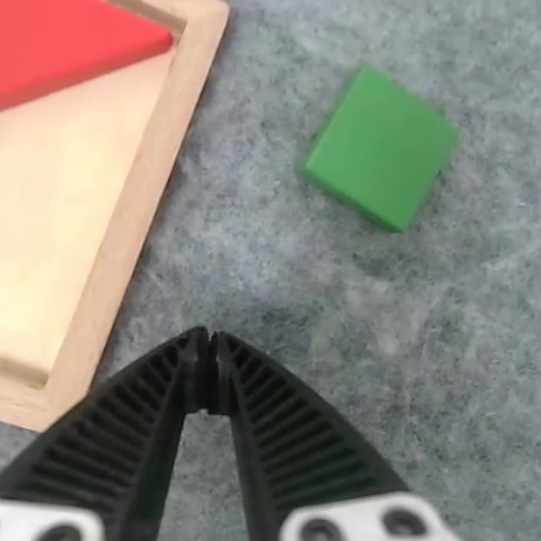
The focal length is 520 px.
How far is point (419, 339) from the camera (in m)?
0.16
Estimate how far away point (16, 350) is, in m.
0.13
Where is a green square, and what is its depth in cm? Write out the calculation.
Pixel: (378, 148)
Edge pixels: (347, 203), (414, 94)
Size in pixels = sqrt((414 - 347)**2 + (203 - 94)**2) = 128 px
True size ~ 3.8 cm
Distance from the camera = focal length * true size / size in pixels = 520 * 3.8 / 128 = 15.4 cm
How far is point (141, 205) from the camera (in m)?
0.14
